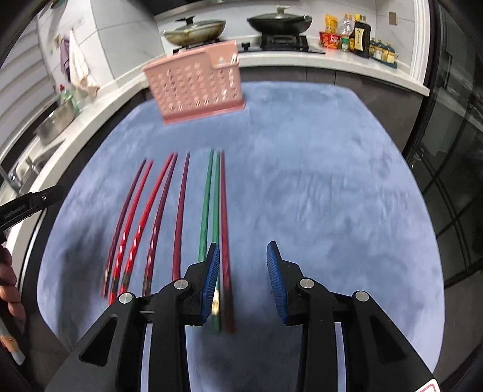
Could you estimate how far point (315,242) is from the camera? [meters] 0.181 meters
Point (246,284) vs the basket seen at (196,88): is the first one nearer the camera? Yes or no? Yes
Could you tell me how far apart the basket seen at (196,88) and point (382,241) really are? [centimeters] 39.0 centimeters
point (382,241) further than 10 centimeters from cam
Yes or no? Yes
